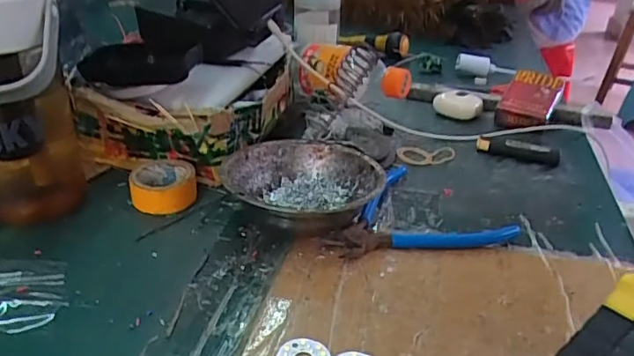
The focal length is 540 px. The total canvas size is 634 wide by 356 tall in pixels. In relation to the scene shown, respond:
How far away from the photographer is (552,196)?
0.493m

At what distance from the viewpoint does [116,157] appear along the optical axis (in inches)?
19.84

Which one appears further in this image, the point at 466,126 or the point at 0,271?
the point at 466,126

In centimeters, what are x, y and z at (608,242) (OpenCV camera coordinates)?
(22.9, 5.1, 42.6)

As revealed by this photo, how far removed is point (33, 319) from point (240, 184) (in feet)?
0.577

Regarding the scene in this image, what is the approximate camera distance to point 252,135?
500 mm

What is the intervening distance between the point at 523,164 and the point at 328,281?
0.896 feet

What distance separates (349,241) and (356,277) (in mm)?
34

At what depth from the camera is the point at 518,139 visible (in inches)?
22.46

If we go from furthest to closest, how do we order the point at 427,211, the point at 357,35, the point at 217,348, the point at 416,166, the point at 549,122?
the point at 357,35 > the point at 549,122 > the point at 416,166 > the point at 427,211 > the point at 217,348

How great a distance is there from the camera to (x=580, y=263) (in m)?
0.396

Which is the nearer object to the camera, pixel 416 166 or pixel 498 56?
pixel 416 166

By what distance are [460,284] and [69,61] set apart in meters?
0.413

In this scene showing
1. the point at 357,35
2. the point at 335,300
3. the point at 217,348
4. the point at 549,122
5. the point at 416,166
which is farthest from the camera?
the point at 357,35

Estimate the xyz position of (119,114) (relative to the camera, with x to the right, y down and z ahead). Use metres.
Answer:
(-0.174, -0.055, 0.476)

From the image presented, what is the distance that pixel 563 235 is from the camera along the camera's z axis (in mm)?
438

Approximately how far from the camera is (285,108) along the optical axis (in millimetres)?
578

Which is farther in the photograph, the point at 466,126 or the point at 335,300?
the point at 466,126

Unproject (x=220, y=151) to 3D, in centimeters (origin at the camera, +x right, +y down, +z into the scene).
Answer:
(-8.5, -2.4, 47.7)

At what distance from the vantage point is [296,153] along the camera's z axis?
1.587 feet

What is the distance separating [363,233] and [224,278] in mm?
107

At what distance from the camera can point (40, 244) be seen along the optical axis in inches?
15.87

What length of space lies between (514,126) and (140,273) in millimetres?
432
